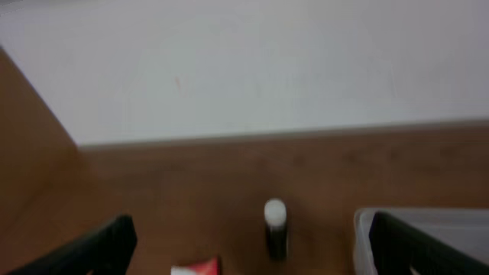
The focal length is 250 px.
> What's the distance between the gripper's fingertips and the white cap located at <276, 211>?
approx. 25.8 cm
